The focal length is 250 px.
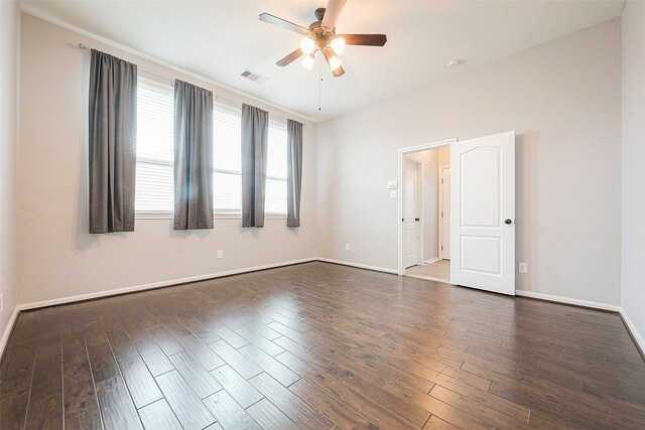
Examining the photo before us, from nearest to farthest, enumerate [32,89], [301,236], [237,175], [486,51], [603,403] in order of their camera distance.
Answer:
[603,403] → [32,89] → [486,51] → [237,175] → [301,236]

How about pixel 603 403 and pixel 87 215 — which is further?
pixel 87 215

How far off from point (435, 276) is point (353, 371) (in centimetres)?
316

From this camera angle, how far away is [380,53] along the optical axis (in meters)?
3.24

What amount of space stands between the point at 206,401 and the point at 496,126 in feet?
13.8

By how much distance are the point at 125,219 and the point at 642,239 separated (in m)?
5.05

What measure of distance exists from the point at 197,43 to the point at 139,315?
316 cm

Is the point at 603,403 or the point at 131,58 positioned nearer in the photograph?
the point at 603,403

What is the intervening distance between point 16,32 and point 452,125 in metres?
5.01

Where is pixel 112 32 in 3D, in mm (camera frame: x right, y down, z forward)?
(-2413, -2095, 2896)

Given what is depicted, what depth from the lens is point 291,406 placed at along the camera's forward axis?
4.29 ft

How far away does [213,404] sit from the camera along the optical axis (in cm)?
133

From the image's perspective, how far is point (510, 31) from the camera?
284cm

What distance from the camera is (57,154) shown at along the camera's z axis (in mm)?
2740

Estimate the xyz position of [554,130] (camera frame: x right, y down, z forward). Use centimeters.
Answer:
(274, -100, 298)

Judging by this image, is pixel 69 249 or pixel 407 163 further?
pixel 407 163

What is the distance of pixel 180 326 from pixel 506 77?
4746mm

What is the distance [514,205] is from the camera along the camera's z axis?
10.3 ft

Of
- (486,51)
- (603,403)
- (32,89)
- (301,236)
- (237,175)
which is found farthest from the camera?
(301,236)

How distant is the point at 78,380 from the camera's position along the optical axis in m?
1.50

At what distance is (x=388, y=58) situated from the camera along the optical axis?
3.35 meters

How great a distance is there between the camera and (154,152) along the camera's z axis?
3.40 meters

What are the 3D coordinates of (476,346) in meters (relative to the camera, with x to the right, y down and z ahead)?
(1.17, 1.01, 1.93)
